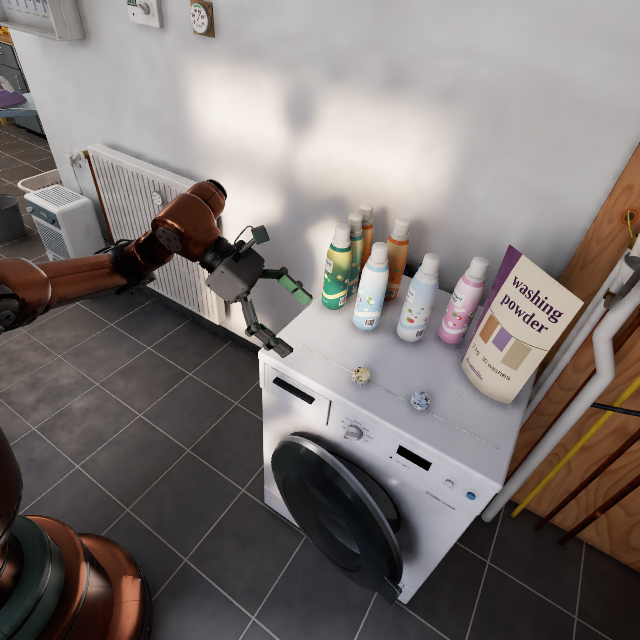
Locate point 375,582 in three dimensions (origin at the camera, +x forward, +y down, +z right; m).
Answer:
(0.988, 0.645, 0.136)

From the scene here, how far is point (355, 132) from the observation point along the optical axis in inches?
47.01

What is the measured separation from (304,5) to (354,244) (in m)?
0.664

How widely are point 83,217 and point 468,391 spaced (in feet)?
6.880

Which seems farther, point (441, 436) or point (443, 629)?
point (443, 629)

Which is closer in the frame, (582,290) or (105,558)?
(582,290)

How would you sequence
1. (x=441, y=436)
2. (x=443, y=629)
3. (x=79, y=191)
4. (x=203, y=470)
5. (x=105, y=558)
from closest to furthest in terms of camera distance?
(x=441, y=436) < (x=105, y=558) < (x=443, y=629) < (x=203, y=470) < (x=79, y=191)

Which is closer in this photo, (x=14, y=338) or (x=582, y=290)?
(x=582, y=290)

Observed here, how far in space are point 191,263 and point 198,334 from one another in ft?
1.667

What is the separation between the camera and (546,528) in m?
1.573

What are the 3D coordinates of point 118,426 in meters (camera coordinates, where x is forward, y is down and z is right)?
(1.753, 0.465, -0.879)

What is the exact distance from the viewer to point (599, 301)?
101.8 cm

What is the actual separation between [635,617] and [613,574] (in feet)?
0.424

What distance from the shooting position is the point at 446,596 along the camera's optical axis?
4.503 feet

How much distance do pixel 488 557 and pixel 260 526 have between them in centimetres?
84.7

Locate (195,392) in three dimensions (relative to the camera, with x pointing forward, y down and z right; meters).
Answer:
(1.921, 0.347, -0.595)

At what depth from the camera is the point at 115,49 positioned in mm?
1537

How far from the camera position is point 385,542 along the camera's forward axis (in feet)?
2.977

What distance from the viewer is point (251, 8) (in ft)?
3.825

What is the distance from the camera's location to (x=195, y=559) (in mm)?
1394

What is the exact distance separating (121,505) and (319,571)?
0.773m

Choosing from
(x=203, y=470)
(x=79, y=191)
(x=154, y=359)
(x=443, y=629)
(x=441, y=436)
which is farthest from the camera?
(x=79, y=191)

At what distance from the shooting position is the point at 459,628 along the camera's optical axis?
1.308m
